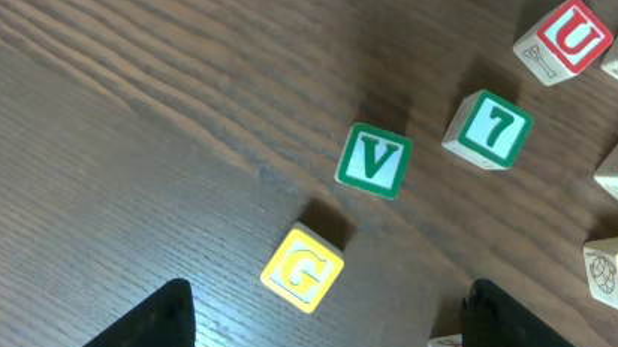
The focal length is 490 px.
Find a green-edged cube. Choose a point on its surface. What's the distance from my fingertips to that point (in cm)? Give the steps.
Where the fingertips would meet: at (320, 308), depth ≈ 9.5 cm
Green-edged cube: at (376, 153), depth ≈ 23.3 cm
Ahead = object depth - fingertip depth = 23.3 - 9.5 = 13.8 cm
Right of the fingertips ≈ 2.5 cm
Down from the fingertips ≈ -2.6 cm
Straight-line distance = sqrt(ahead^2 + right^2 + down^2) = sqrt(13.8^2 + 2.5^2 + (-2.6)^2) = 14.3 cm
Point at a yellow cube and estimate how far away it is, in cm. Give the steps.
Pixel: (307, 263)
Edge pixels: (284, 296), (322, 239)
Span in the image = sqrt((322 - 284)^2 + (296 - 239)^2) = 69 px
Real span ≈ 3.2 cm
Distance = focal length * real span / span in the image = 490 * 3.2 / 69 = 22.7 cm
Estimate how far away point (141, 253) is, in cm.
25.7
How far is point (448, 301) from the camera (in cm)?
25.8
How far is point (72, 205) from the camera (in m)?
0.258
